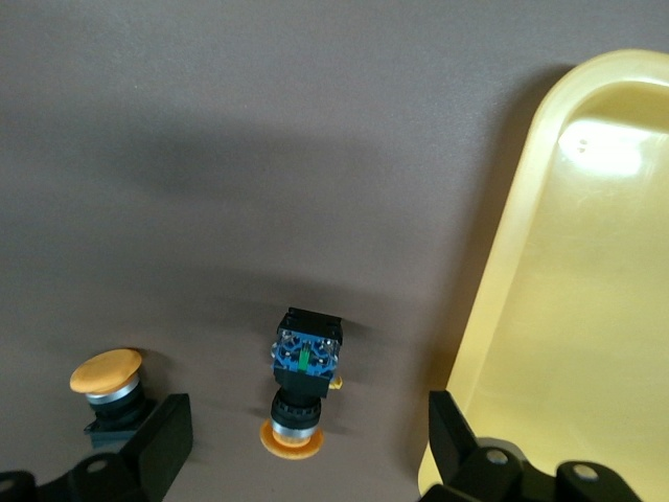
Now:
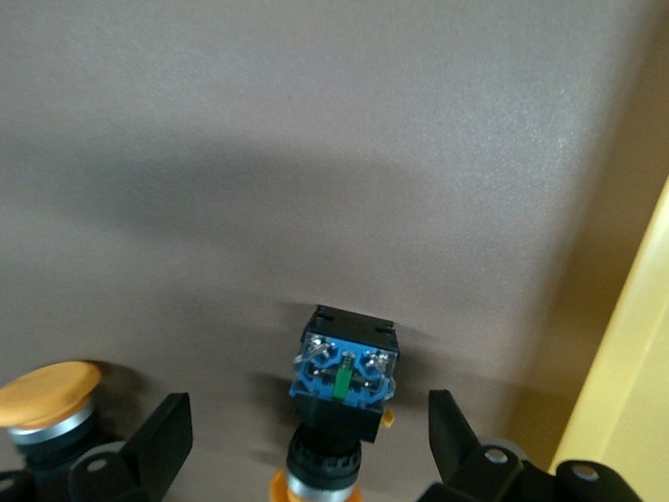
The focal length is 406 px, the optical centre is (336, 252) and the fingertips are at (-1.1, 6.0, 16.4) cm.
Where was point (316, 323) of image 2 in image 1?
[286, 322]
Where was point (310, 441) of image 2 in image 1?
[285, 398]
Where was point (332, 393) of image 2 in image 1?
[298, 367]
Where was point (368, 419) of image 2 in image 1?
[321, 383]
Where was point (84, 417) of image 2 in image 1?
[132, 387]
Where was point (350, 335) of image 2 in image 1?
[308, 329]
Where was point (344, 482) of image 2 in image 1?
[308, 424]
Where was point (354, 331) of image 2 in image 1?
[311, 325]
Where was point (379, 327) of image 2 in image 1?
[329, 322]
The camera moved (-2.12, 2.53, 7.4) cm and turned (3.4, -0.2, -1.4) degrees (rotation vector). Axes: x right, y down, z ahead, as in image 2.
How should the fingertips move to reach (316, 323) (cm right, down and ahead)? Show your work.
In image 1: (286, 322)
Lens distortion: small
Corrected for the turn = (286, 322) rotated by (-3.4, 0.2, 1.4) degrees = (285, 346)
Parallax in x = 285 − 316 = -31 px
Pixels from centre = 285 − 336 = -51 px
Depth = (focal length × move right − pixels from centre × move ahead) / parallax = (406 × (-2.12) − (-51) × 7.4) / (-31) = (-860.72 − (-377.4)) / (-31) = -483.32 / (-31) = 15.6 cm
Right of the camera = (x − centre x) × depth / focal length = (316 − 336) × 15.6 / 406 = -0.8 cm
Down from the camera = (y − centre y) × depth / focal length = (323 − 252) × 15.6 / 406 = 2.7 cm
Offset = (right, down, depth) − fingertips = (-0.8, 2.7, 15.6) − (-1.1, 6.0, 16.4) = (0.3, -3.3, -0.8) cm
If I closed now, would that point be between the fingertips? no
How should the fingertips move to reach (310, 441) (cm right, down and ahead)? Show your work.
In image 1: (285, 398)
Lens distortion: small
Corrected for the turn = (285, 398) rotated by (-3.4, 0.2, 1.4) degrees = (281, 424)
Parallax in x = 281 − 310 = -29 px
Pixels from centre = 281 − 336 = -55 px
Depth = (focal length × move right − pixels from centre × move ahead) / parallax = (406 × (-2.12) − (-55) × 7.4) / (-29) = (-860.72 − (-407)) / (-29) = -453.72 / (-29) = 15.6 cm
Right of the camera = (x − centre x) × depth / focal length = (310 − 336) × 15.6 / 406 = -1.0 cm
Down from the camera = (y − centre y) × depth / focal length = (441 − 252) × 15.6 / 406 = 7.3 cm
Offset = (right, down, depth) − fingertips = (-1.0, 7.3, 15.6) − (-1.1, 6.0, 16.4) = (0.1, 1.3, -0.8) cm
If I closed now, would that point be between the fingertips? maybe
